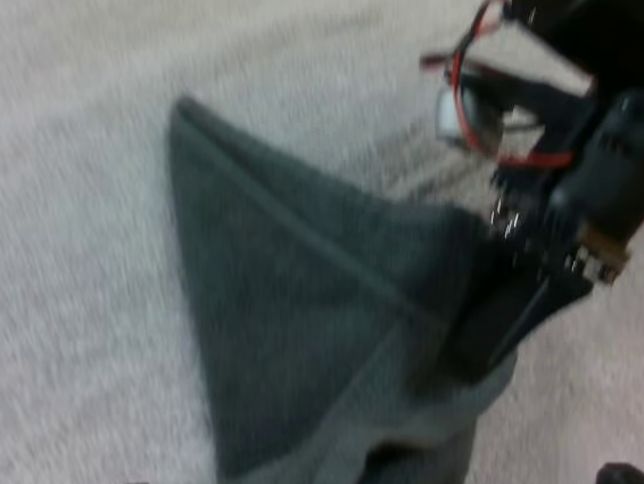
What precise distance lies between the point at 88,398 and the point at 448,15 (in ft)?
0.966

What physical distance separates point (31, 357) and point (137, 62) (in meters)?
0.155

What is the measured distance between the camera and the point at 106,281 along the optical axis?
0.298m

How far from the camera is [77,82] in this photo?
0.337 m

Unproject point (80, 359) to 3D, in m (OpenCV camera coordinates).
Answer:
(-0.097, 0.047, 0.281)

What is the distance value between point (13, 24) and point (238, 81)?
110 mm

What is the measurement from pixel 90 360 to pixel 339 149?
0.158m

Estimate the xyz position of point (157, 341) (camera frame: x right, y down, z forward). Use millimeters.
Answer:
(-69, 42, 292)

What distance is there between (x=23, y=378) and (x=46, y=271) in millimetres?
46

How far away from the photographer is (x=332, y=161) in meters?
0.350

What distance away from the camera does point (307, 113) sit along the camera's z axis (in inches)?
14.24

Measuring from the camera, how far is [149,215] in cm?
31.4

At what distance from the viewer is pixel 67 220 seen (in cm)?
30.6

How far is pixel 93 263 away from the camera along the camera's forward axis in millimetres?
300

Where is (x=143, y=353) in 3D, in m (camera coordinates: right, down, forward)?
(-0.074, 0.046, 0.288)

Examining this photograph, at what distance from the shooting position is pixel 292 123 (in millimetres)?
356

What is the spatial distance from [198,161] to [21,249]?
8.6 centimetres

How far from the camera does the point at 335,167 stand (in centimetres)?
34.8
